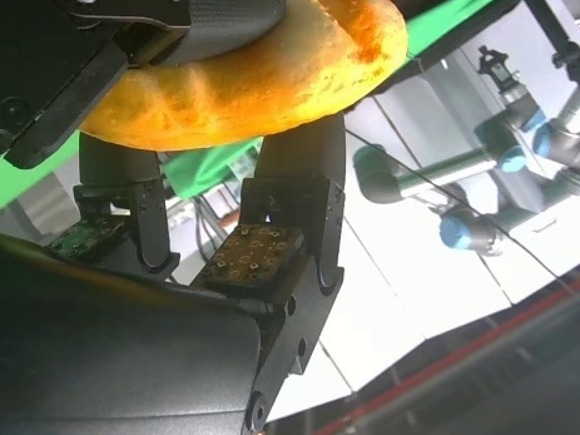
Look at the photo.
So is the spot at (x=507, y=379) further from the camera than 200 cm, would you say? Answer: yes
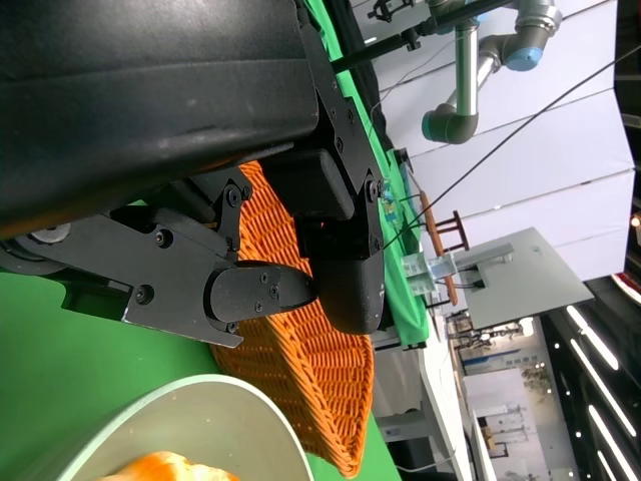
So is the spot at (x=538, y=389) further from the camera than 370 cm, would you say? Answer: yes
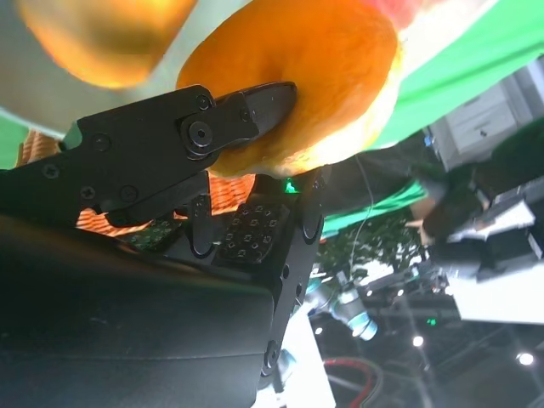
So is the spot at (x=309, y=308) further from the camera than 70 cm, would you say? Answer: yes
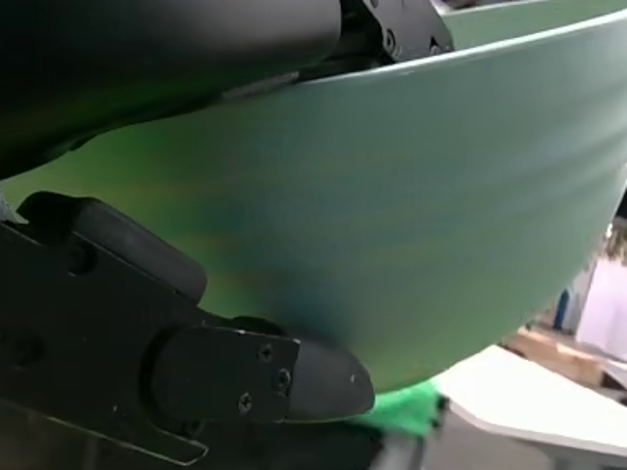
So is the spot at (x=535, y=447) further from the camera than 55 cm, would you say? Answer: yes
